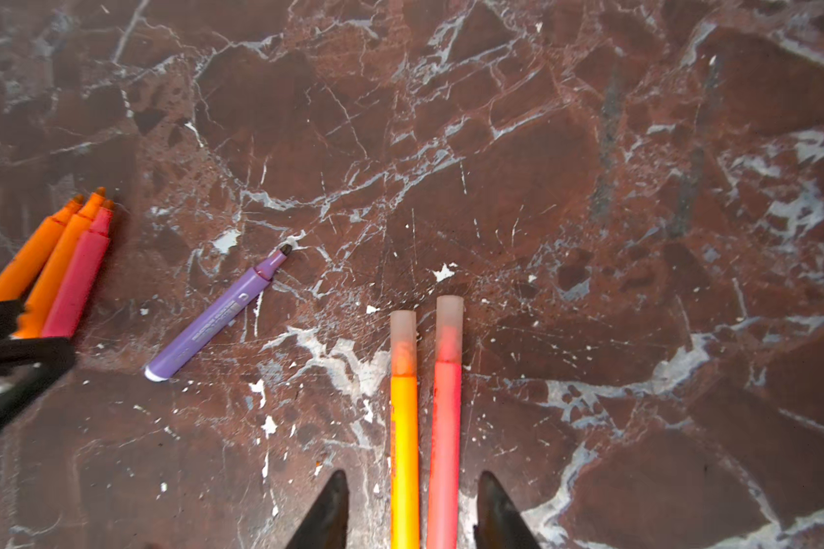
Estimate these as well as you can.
Tell me if the tool tip is pointed at the red-pink pen located at 445,448 with no more than 3 cm of miss.
No
Is 5.7 cm more than the distance from the fingertips to the pen cap?
No
After a 4 cm push forward along its pointing axis, is the end effector still shy of the red-pink pen located at 445,448?
Yes
Give the along-axis distance from the fingertip plane to the orange pen located at 404,459. Roughly is fine.
Roughly 6 cm
